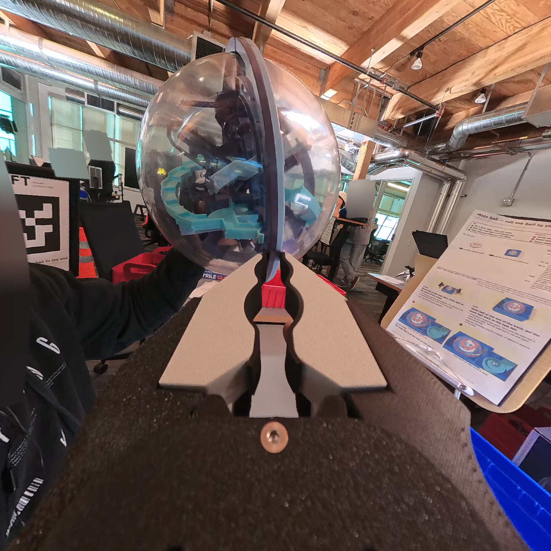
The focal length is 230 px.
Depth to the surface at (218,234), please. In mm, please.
149 mm
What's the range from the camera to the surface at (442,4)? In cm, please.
195.7 cm
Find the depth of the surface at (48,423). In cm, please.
29.0 cm
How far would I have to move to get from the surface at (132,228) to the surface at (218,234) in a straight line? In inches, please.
57.5 in
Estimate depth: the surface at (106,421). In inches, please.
2.2 in
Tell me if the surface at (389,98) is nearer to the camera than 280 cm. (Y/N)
N
